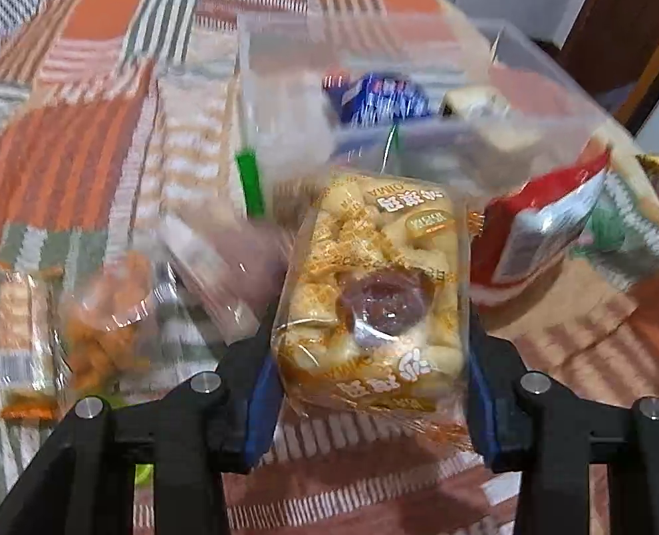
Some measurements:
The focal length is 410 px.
Can you see whether the spot at pixel (650, 88) or the spot at pixel (324, 142) is farther from the camera? Reply in plain English.
That would be the spot at pixel (650, 88).

How far from the camera would you say the spot at pixel (425, 368) is in millimeters? Reply in plain English.
Close to 88 millimeters.

nearer the camera? the spot at pixel (603, 82) or the spot at pixel (150, 259)
Reply in plain English.
It's the spot at pixel (150, 259).

What's the camera-distance offset of the spot at pixel (207, 167) beyond the spot at pixel (414, 164) in millimeters? Reply in plain English.
The spot at pixel (207, 167) is farther by 49 millimeters.

Tell me the distance between the spot at pixel (150, 259) and the spot at pixel (650, 88). Give it in millimeters. Reply in plain English.
roughly 1435 millimeters

